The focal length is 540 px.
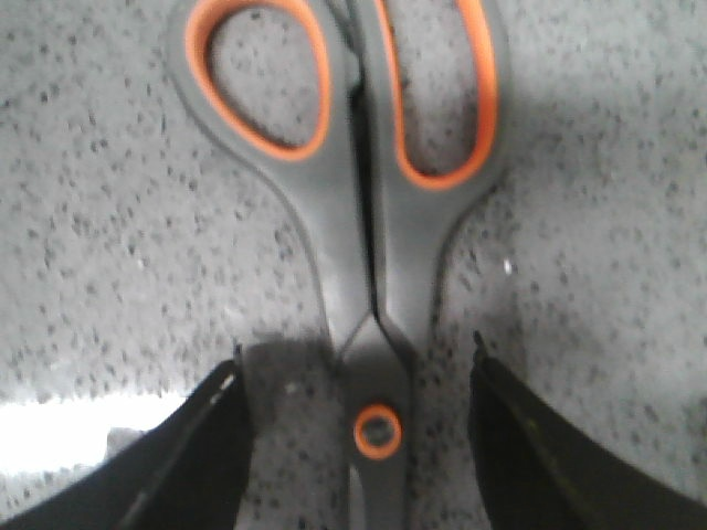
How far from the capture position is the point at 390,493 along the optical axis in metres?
0.121

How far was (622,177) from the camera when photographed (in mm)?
140

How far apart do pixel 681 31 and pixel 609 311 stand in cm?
7.8

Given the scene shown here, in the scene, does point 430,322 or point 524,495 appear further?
point 430,322

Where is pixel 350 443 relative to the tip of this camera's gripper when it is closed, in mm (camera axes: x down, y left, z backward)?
(11, 2, -5)

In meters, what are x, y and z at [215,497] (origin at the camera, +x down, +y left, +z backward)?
(0.042, 0.024, -0.093)

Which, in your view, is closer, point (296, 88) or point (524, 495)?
point (524, 495)

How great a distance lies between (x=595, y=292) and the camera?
0.449 ft

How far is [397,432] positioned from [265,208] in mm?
61

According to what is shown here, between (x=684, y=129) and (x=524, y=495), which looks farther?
(x=684, y=129)

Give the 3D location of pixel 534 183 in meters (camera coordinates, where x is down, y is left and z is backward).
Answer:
(-0.018, -0.045, -0.138)

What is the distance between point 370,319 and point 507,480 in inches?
1.78

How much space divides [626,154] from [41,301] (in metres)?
0.149

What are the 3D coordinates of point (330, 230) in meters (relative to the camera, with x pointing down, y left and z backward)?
(-0.005, 0.006, -0.123)

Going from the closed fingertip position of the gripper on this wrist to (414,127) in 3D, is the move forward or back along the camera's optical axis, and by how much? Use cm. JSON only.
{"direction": "forward", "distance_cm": 1.9}

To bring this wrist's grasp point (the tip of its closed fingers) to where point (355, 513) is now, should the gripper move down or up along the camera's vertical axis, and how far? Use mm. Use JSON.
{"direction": "down", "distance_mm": 26}

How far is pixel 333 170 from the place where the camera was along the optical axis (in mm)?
123

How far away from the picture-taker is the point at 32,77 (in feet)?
0.432

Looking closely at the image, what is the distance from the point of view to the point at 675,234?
0.140m

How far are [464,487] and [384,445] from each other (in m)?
0.025

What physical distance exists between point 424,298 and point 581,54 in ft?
0.255

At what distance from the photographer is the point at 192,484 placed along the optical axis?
8.3 cm

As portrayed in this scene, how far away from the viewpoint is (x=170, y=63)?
12.6 centimetres

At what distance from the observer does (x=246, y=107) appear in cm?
13.3

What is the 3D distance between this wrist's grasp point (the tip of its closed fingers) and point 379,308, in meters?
0.021
